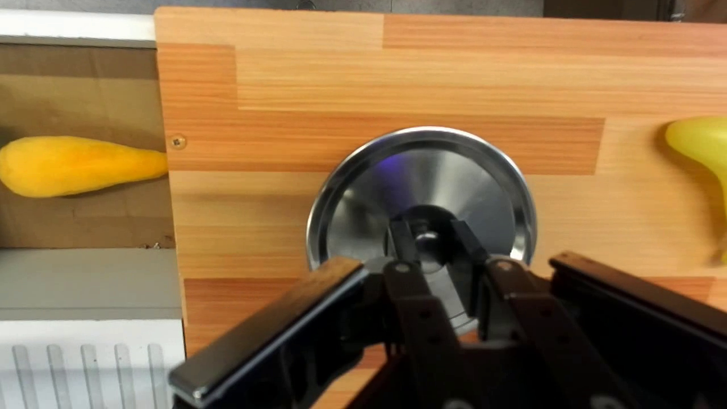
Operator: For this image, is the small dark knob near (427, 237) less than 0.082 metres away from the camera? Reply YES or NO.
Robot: NO
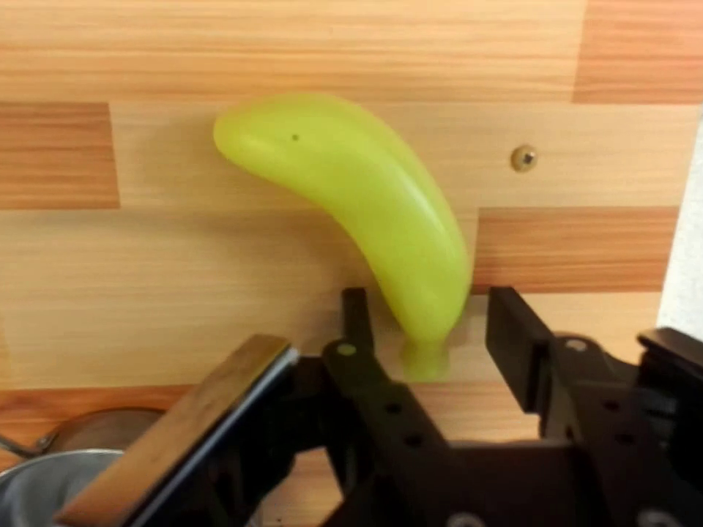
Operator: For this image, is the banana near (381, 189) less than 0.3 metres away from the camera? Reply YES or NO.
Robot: YES
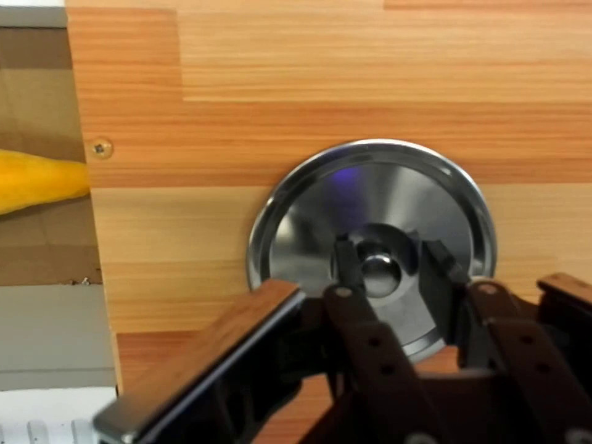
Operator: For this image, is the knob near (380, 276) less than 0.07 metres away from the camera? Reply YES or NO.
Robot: NO
